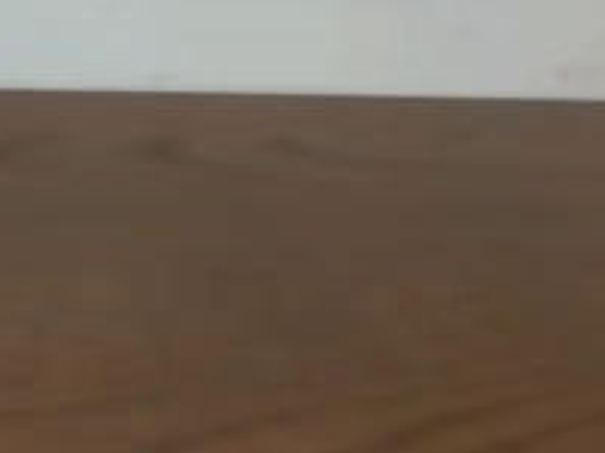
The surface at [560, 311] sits 45.6 centimetres from the camera.
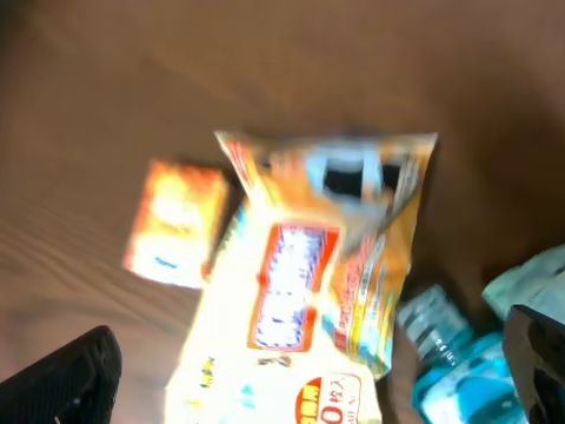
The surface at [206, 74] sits 29.3 centimetres from the camera.
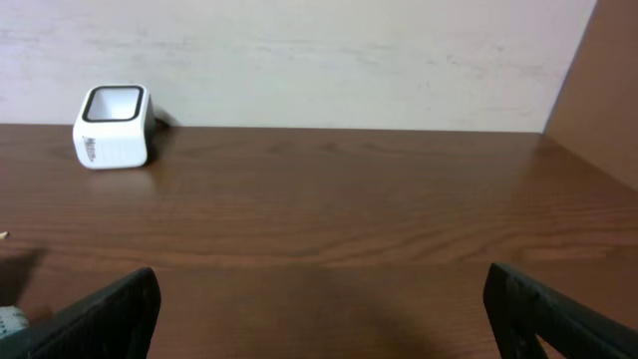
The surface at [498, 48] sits 56.2 centimetres from the camera.
